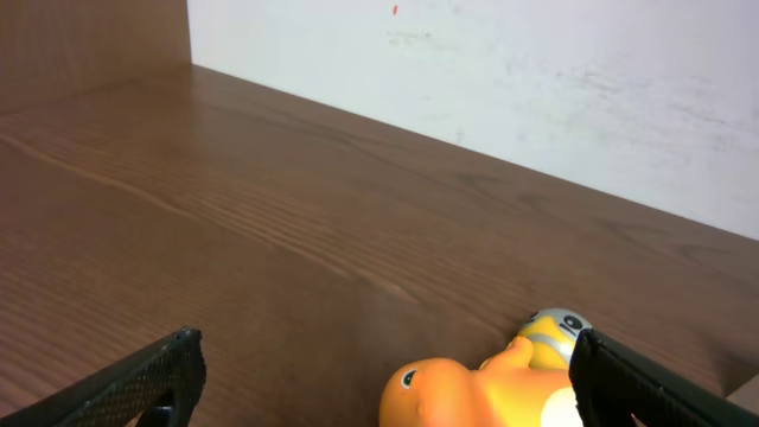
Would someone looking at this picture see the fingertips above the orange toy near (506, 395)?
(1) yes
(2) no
(1)
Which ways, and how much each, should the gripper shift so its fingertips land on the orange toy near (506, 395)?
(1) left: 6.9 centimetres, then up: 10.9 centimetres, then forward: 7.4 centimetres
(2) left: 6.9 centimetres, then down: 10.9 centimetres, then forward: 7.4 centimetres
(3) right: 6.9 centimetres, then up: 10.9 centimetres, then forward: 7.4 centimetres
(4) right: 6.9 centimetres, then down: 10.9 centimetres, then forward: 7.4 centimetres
(4)
